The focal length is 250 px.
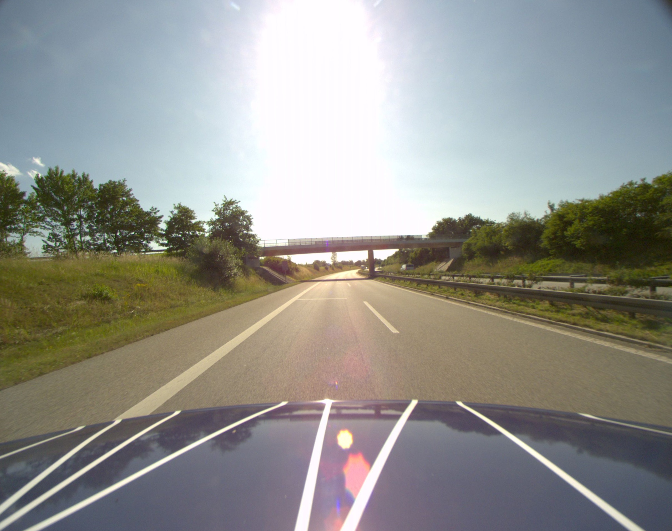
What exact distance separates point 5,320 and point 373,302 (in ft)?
39.8

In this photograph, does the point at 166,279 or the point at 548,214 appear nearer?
the point at 166,279

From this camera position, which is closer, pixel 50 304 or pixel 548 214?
pixel 50 304

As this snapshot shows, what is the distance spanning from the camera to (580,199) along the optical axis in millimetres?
27998

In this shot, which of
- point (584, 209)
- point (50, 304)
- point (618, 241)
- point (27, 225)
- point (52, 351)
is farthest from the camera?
point (27, 225)

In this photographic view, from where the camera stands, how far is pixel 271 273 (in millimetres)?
42521

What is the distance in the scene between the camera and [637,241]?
72.0ft

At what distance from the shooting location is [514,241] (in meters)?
35.6

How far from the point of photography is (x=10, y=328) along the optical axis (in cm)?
652

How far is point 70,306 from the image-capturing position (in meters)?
8.92

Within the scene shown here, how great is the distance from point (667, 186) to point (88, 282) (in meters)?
38.4

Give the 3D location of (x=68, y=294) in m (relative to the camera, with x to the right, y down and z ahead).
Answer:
(-10.55, 1.16, 9.62)

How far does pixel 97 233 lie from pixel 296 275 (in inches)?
1242

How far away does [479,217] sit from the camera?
70.3m

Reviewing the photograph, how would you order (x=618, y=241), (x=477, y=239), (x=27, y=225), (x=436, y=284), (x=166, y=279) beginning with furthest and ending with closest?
(x=477, y=239)
(x=27, y=225)
(x=618, y=241)
(x=166, y=279)
(x=436, y=284)

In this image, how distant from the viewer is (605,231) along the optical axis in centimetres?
2317

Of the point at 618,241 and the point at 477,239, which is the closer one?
the point at 618,241

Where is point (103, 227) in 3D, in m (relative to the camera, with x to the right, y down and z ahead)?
(-26.93, -4.37, 28.60)

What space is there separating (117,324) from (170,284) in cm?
719

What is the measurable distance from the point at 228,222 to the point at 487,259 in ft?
133

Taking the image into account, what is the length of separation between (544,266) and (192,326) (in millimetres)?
34618

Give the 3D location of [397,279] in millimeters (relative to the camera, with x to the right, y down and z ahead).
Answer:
(6606, 1564, 27518)

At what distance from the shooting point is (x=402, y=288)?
20.5 metres
